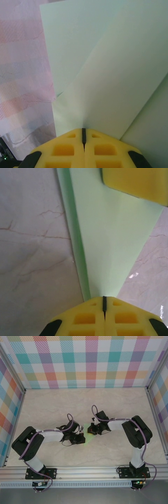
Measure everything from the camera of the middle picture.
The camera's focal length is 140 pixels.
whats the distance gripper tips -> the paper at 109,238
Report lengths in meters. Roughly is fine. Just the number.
0.04
